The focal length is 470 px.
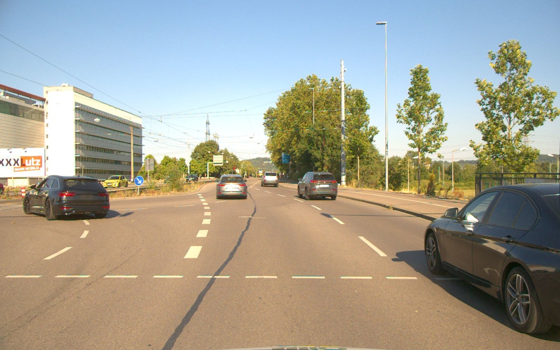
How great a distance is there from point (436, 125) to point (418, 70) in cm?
384

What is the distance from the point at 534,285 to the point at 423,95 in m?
28.7

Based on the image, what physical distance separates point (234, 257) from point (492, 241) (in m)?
4.85

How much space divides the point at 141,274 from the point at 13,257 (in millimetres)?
3246

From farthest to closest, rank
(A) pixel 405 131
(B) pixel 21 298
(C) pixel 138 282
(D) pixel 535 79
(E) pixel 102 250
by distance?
(A) pixel 405 131 > (D) pixel 535 79 > (E) pixel 102 250 > (C) pixel 138 282 > (B) pixel 21 298

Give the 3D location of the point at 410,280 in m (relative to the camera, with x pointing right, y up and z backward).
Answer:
(1.84, -1.51, -6.91)

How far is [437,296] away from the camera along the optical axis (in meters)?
6.04

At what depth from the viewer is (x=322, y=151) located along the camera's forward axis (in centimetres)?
5936

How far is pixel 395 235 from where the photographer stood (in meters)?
12.1

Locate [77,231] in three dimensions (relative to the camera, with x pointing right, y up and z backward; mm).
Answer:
(-5655, -1551, -12869)

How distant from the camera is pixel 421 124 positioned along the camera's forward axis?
32126 millimetres

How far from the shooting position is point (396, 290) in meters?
6.30

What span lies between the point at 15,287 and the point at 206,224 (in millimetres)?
7993

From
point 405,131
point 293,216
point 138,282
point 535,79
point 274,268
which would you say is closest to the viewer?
point 138,282

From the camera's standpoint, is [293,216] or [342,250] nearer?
[342,250]

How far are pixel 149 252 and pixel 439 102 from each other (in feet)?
86.2

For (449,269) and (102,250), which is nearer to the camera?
(449,269)

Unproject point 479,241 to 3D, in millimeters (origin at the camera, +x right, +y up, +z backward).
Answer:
(2372, -803, -5724)

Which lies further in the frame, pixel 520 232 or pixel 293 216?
pixel 293 216

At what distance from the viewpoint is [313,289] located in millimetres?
6384

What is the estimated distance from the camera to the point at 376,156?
6260 centimetres

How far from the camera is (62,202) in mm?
14615

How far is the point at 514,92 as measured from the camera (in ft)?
66.8
